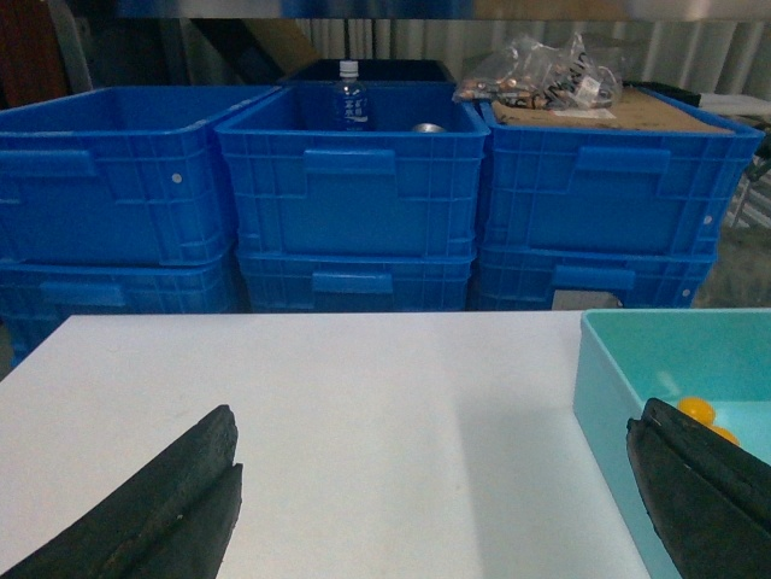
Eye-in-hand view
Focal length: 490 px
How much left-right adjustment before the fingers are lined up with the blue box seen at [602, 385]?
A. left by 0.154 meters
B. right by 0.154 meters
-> B. right by 0.154 meters
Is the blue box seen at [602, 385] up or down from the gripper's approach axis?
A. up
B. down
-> B. down
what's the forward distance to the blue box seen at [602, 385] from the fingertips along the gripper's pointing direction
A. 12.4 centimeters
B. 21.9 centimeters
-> B. 21.9 centimeters
